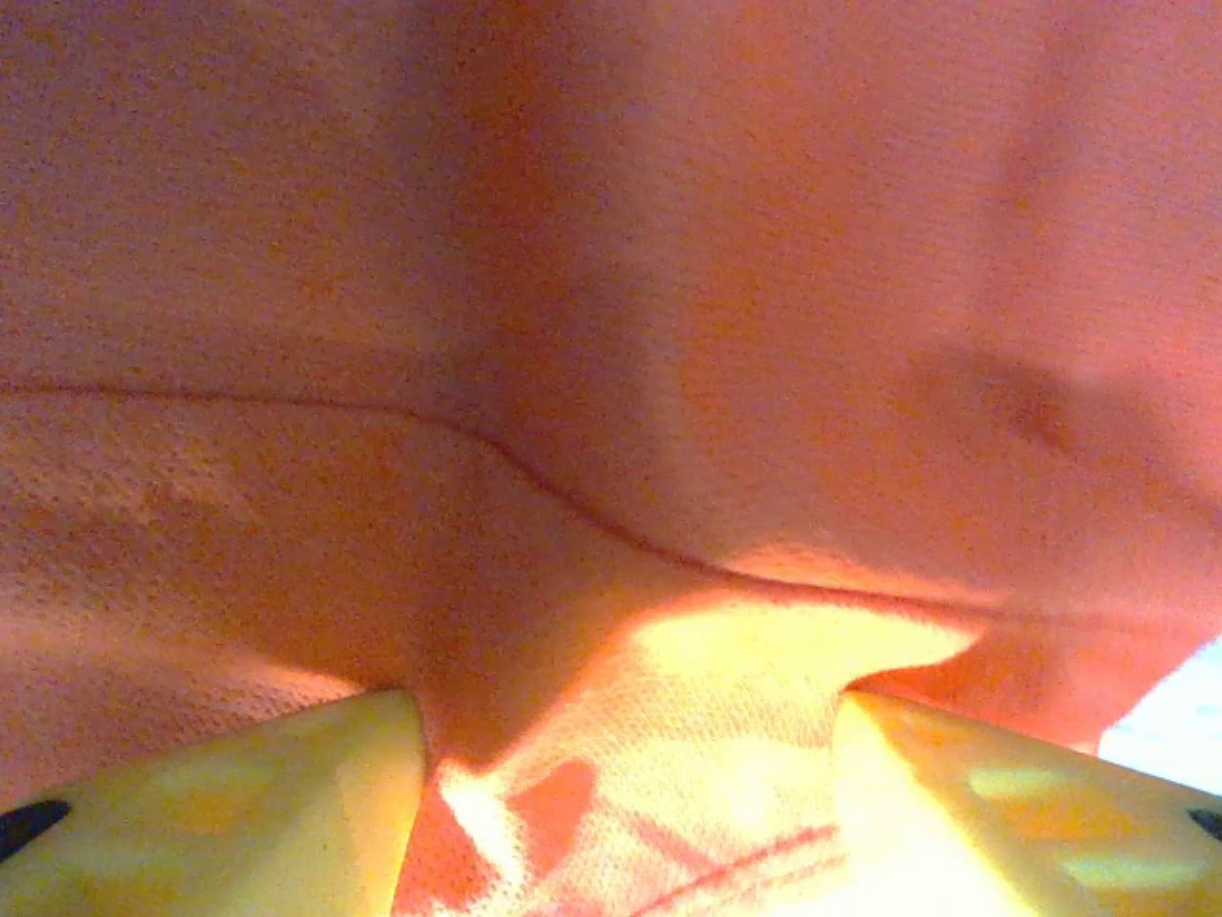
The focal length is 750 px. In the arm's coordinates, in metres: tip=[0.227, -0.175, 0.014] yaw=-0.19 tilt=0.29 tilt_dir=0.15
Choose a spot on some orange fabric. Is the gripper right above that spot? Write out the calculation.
Orange fabric: pixel (617, 377)
Going straight down, the gripper lands at: (621, 730)
Offset right in the image ~ 0.002 m
Offset up in the image ~ 0.045 m
Image right, in the arm's axes = (cos(yaw), sin(yaw)) = (cos(-0.19), sin(-0.19)) = (0.982, -0.189)
Image up, in the arm's axes = (-sin(yaw), cos(yaw)) = (0.189, 0.982)
Move = offset right * image right + offset up * image up = 0.002 * (0.982, -0.189) + 0.045 * (0.189, 0.982) = (0.010, 0.044) m
Goal = tip + move = (0.227, -0.175) + (0.010, 0.044) = (0.237, -0.131) m
Distance to move = sqrt(0.010**2 + 0.044**2) = 0.045 m
Lined up (within 0.02 m)? 0.045 >= 0.02, so no
